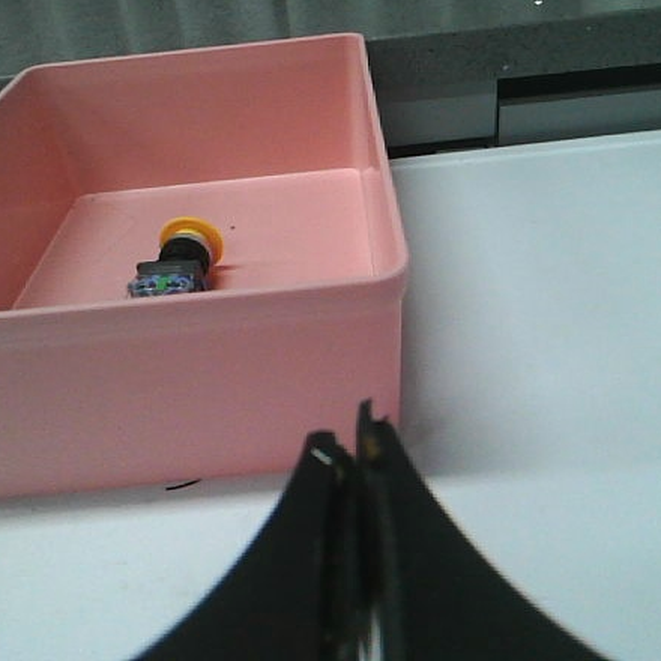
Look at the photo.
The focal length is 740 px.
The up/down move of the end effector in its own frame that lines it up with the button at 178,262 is 0.064 m down.
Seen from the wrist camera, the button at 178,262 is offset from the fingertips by 0.096 m left.
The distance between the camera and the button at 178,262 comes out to 0.416 m.
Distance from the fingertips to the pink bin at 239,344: 0.164 m.
